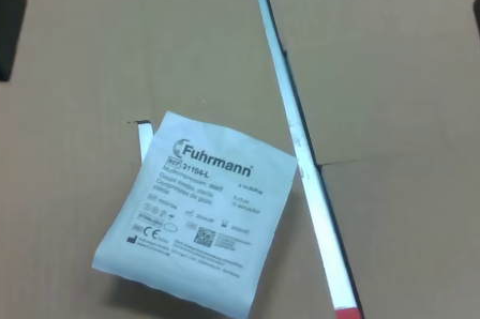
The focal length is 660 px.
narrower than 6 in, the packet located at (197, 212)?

yes

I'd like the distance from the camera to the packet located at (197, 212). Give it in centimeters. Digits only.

31.1

